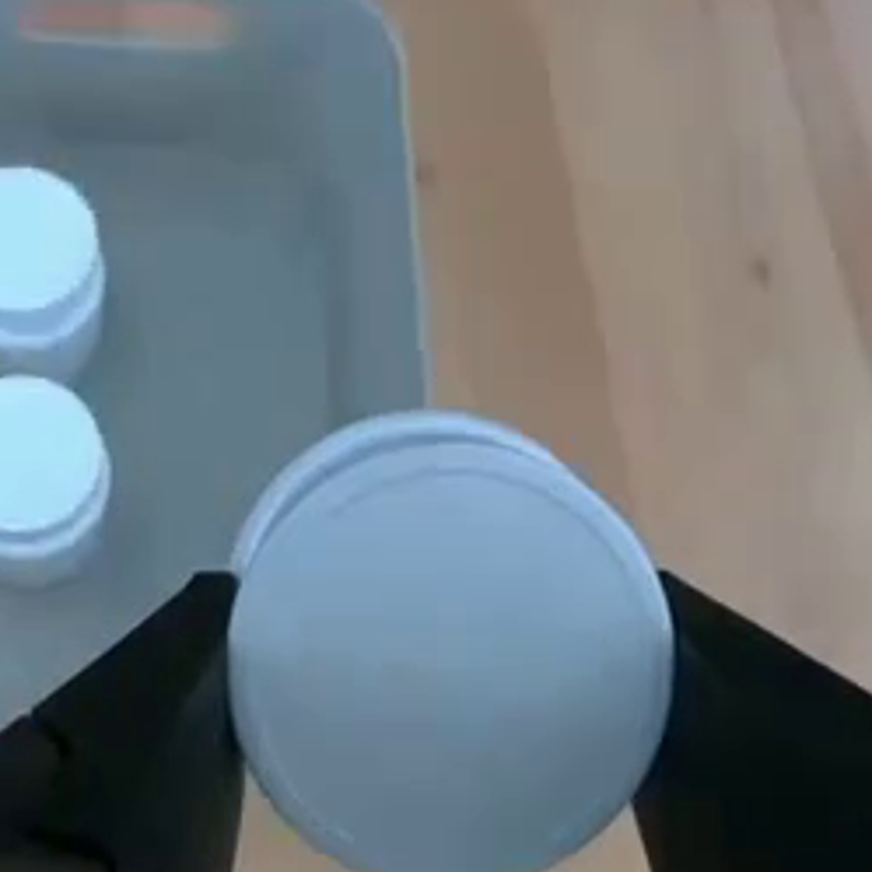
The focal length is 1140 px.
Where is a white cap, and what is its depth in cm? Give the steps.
Pixel: (453, 646)
Endpoints: (232, 651), (670, 651)
Size in pixels = 670 − 232 = 438 px
Actual size ≈ 3.4 cm
Distance = focal length × actual size / size in pixels = 1140 × 3.4 / 438 = 8.8 cm
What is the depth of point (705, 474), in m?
0.357
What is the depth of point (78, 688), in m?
0.080
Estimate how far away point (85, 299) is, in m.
0.275
